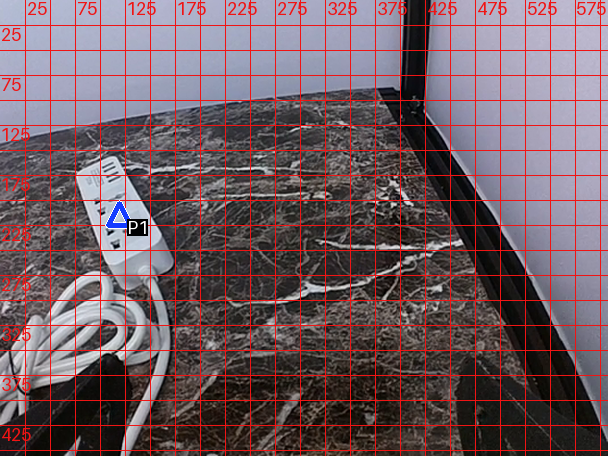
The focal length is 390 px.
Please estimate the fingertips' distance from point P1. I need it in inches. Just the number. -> 10.2
